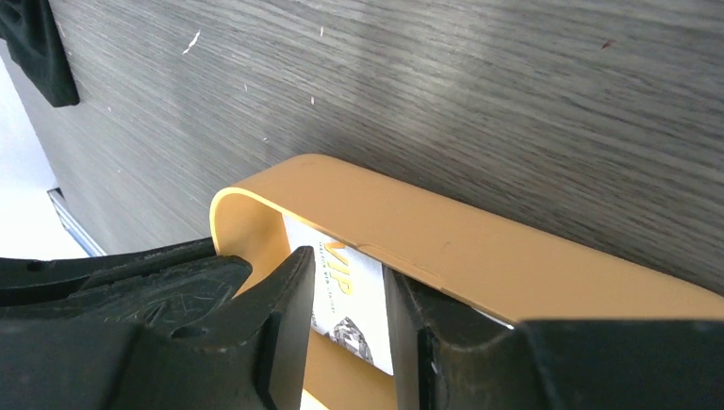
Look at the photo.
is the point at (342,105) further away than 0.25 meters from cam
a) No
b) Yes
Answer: a
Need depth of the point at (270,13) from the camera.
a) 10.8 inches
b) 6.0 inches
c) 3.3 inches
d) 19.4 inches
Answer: b
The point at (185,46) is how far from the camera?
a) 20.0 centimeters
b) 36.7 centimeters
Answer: a
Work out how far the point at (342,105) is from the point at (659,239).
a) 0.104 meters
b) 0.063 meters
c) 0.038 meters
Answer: a
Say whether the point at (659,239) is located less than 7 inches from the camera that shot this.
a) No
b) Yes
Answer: b
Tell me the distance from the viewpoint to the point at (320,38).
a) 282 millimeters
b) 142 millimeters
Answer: b
